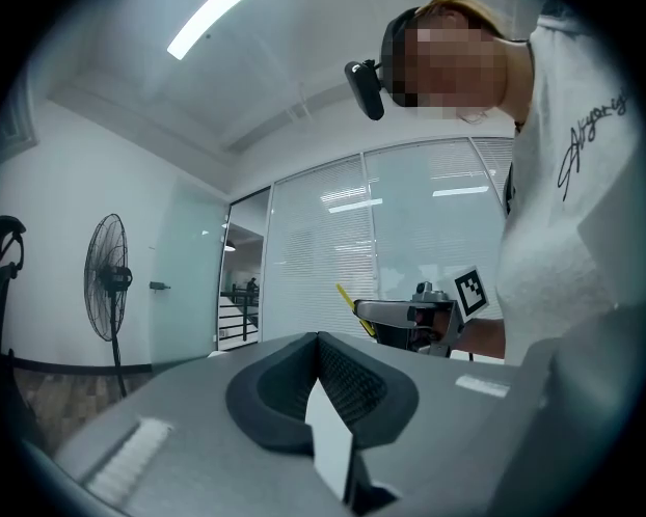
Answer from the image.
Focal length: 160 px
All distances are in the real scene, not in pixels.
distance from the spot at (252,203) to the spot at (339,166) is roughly 4.2 ft
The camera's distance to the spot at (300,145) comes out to 5.8 ft.
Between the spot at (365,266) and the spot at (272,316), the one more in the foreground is the spot at (365,266).
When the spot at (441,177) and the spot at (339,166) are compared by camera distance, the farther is the spot at (339,166).
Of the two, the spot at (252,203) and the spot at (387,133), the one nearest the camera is the spot at (387,133).
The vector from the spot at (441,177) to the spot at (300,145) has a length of 5.5 ft.
